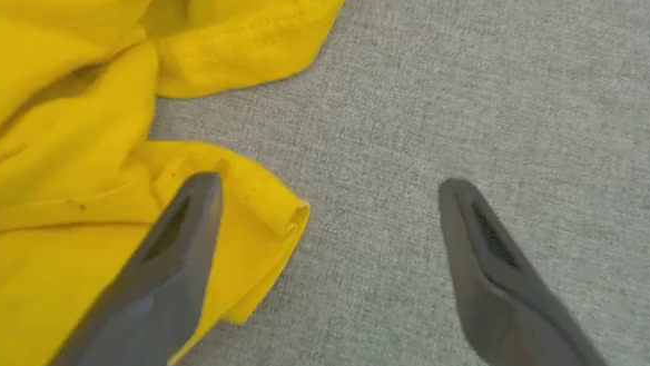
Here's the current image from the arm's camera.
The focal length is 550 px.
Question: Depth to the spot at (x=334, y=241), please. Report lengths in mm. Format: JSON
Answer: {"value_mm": 149}

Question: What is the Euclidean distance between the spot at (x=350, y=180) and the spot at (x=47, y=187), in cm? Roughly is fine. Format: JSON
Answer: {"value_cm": 8}

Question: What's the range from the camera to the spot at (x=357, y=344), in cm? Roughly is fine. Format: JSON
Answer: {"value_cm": 14}

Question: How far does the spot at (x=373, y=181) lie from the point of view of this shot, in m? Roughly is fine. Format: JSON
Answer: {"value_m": 0.16}

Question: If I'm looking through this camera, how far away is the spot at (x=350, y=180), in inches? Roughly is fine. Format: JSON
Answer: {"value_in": 6}

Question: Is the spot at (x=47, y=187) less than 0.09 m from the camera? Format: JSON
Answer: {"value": false}

